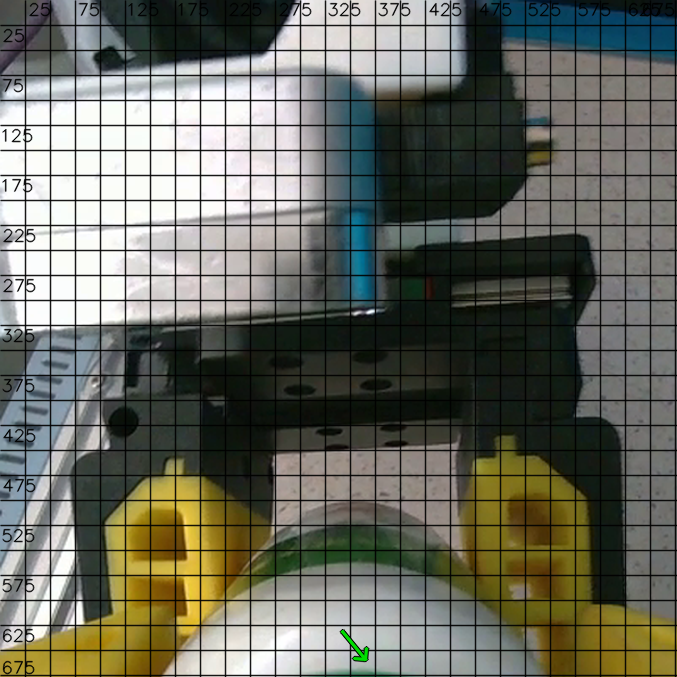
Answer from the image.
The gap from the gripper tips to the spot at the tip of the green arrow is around 2.9 cm.
